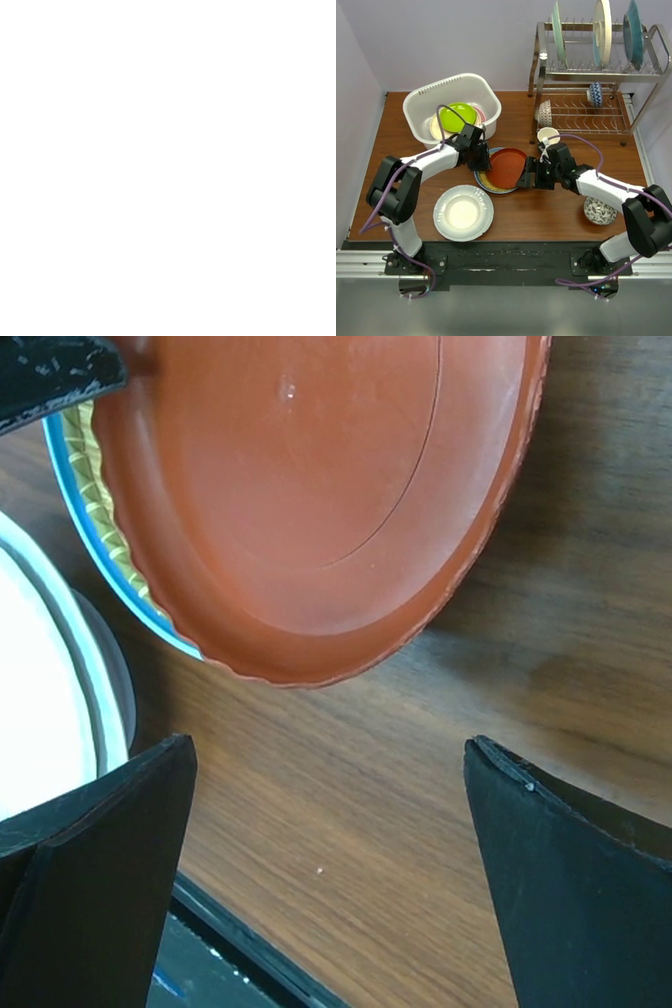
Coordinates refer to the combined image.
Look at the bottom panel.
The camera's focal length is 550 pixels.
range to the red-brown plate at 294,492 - 17.8 centimeters
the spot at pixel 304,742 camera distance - 23.7 centimeters
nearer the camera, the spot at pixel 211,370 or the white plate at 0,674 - the spot at pixel 211,370
